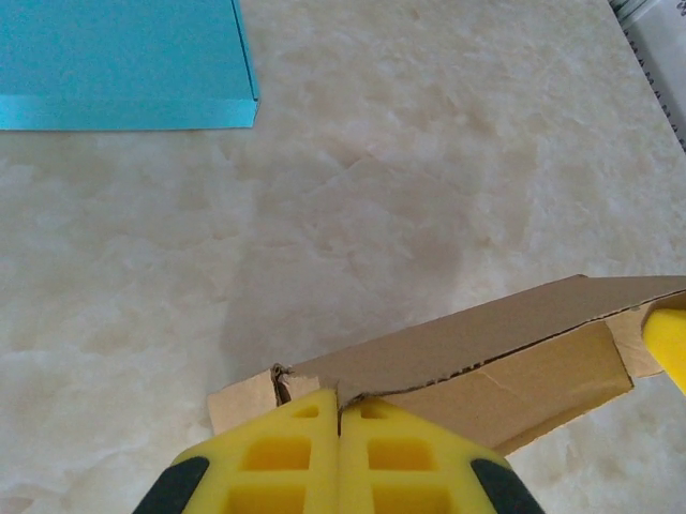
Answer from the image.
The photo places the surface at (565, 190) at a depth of 44.0 cm.
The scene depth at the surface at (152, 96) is 27.5 cm.
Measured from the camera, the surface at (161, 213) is 28.3 cm away.
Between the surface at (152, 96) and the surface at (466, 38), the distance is 35.4 cm.
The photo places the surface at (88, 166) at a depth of 27.6 cm.
